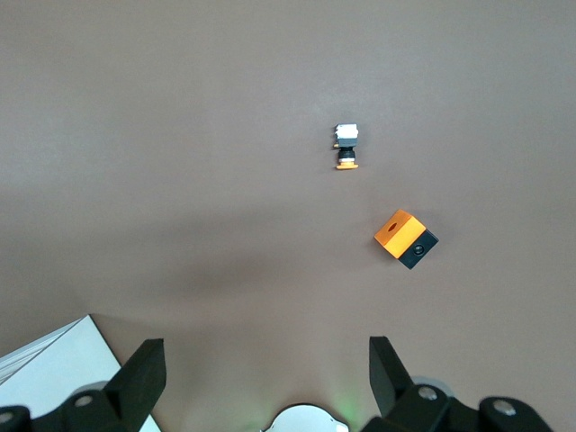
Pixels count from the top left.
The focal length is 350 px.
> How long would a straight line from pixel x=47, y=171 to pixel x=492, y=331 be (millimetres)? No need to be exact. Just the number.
918
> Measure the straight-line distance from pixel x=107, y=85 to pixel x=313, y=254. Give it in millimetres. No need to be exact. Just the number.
481
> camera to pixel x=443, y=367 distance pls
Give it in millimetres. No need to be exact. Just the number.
714
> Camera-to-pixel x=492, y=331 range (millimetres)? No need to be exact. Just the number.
698
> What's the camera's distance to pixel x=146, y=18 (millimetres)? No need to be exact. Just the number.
588
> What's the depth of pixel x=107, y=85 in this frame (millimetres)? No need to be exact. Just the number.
610
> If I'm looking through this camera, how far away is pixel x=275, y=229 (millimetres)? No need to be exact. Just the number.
659
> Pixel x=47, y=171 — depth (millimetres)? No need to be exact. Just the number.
639
